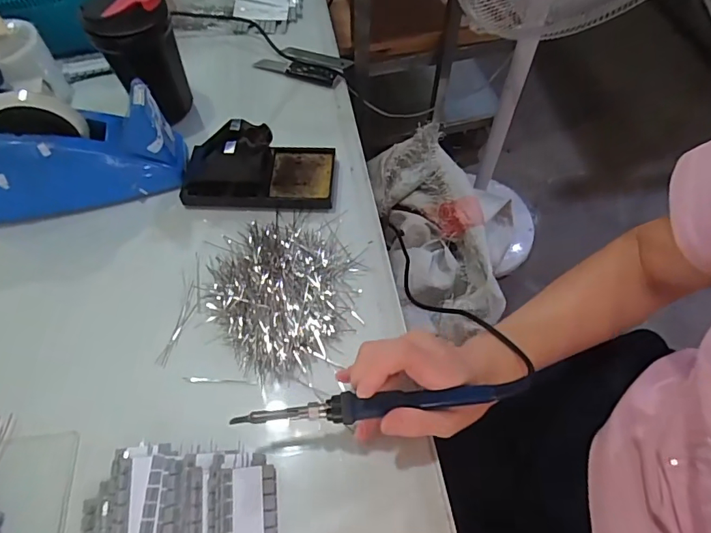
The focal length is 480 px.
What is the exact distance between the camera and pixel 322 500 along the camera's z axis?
1.217 feet

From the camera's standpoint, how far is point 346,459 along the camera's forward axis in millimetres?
383

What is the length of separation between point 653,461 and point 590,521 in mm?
78

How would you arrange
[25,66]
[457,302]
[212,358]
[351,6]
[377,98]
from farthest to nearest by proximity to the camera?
[377,98] → [351,6] → [457,302] → [25,66] → [212,358]

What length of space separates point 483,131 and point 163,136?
124.7cm

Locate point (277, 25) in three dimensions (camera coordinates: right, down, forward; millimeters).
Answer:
(-111, -341, 655)

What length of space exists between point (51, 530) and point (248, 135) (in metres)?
0.364

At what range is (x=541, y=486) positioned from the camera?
44.6 cm

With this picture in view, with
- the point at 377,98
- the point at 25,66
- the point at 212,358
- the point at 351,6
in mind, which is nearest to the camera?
the point at 212,358

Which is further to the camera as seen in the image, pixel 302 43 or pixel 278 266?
pixel 302 43

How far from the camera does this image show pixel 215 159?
0.491 metres

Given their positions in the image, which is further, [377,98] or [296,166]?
[377,98]

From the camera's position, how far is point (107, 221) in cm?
49.9

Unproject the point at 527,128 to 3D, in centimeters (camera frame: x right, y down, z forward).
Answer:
(59.8, -48.5, 164.6)

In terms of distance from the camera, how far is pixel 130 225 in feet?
1.636

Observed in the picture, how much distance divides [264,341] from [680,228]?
0.334m

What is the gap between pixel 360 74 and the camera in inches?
48.77

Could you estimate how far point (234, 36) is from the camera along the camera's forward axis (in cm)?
65.2

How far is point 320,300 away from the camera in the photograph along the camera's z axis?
1.459ft

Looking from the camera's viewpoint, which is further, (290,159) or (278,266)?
(290,159)

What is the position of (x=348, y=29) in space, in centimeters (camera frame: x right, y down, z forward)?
(-1.9, -61.3, 120.2)

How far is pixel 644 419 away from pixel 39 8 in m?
0.803

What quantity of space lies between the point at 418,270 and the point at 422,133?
324 mm
